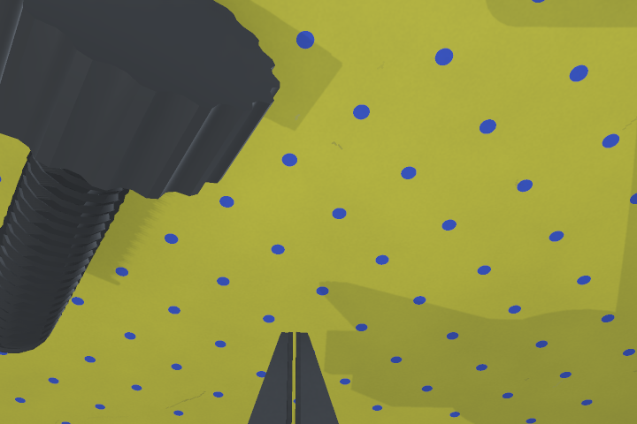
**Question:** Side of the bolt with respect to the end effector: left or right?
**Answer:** left

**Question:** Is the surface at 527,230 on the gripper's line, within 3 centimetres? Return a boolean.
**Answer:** false

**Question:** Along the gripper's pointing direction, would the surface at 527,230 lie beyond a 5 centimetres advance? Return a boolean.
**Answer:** false

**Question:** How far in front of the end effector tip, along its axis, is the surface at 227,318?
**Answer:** ~2.4 centimetres

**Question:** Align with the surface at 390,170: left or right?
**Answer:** right

